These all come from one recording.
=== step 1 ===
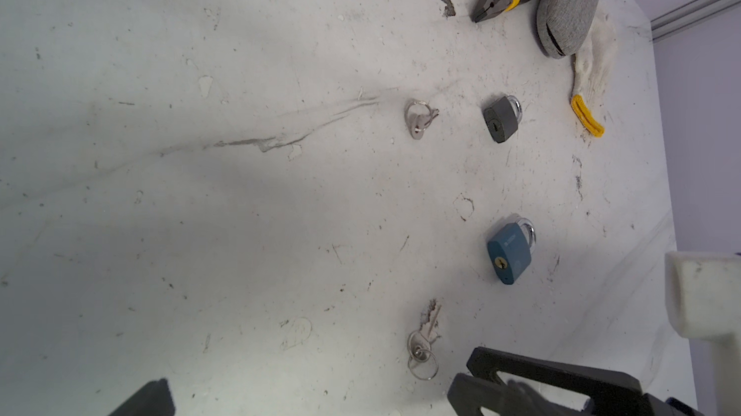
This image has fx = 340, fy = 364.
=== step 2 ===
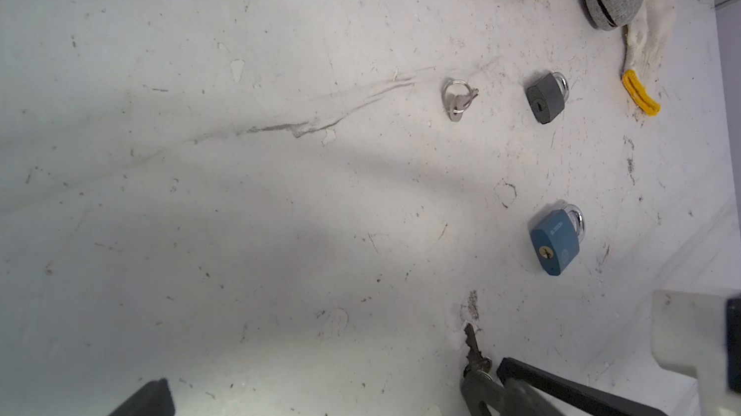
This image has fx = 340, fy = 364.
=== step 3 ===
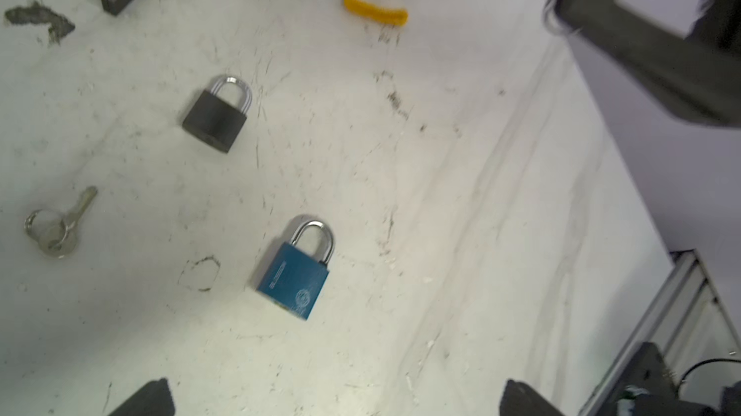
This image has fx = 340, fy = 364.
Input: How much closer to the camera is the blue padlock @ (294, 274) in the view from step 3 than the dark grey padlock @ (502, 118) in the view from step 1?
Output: 0.077 m
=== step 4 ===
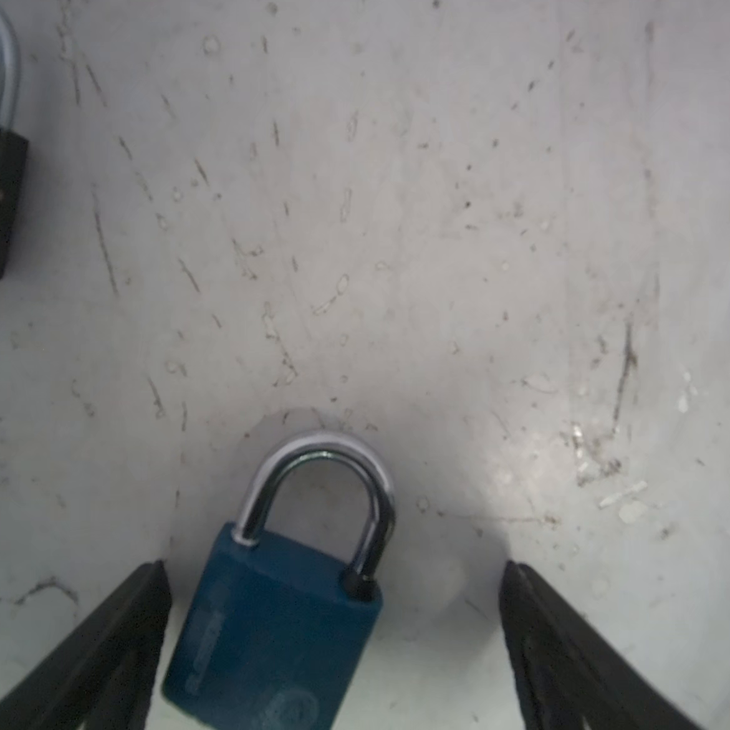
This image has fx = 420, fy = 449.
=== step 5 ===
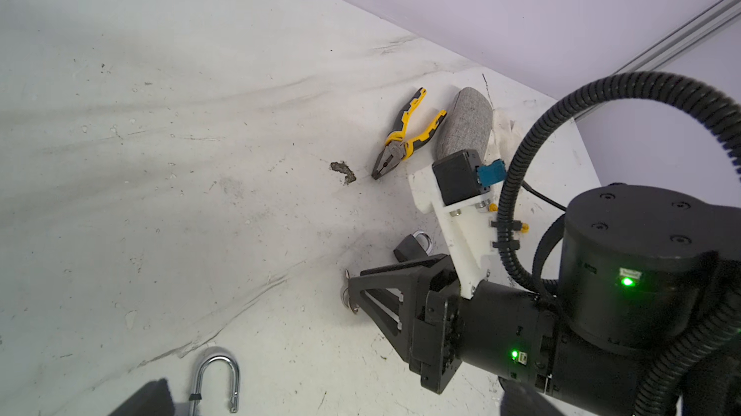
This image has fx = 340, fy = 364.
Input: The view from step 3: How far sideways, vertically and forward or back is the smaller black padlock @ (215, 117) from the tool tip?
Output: left by 0.079 m, up by 0.041 m, forward by 0.162 m
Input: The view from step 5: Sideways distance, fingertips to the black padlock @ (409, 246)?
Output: right by 0.076 m
